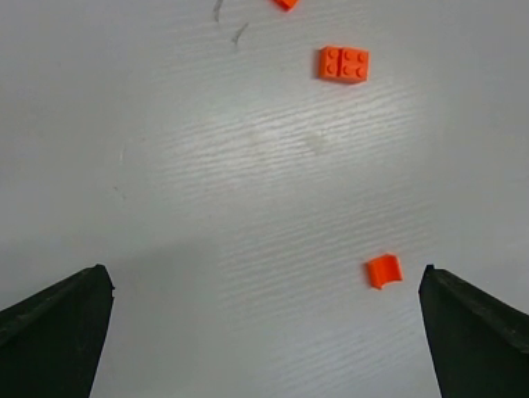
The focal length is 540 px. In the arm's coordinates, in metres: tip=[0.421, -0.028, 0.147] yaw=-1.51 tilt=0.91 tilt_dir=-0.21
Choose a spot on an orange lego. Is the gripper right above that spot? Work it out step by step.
Orange lego: pixel (342, 64)
Where the gripper would land: (187, 250)
Gap right in the image ≈ 0.082 m
Gap up in the image ≈ 0.098 m
Image right, in the arm's axes = (cos(yaw), sin(yaw)) = (cos(-1.51), sin(-1.51)) = (0.061, -0.998)
Image up, in the arm's axes = (-sin(yaw), cos(yaw)) = (0.998, 0.061)
Move = gap right × image right + gap up × image up = 0.082 × (0.061, -0.998) + 0.098 × (0.998, 0.061) = (0.103, -0.076) m
Target = tip + move = (0.421, -0.028) + (0.103, -0.076) = (0.524, -0.104) m
Distance to move = √(0.103² + (-0.076)²) = 0.128 m
Lined up (within 0.02 m)? 0.128 ≥ 0.02, so no
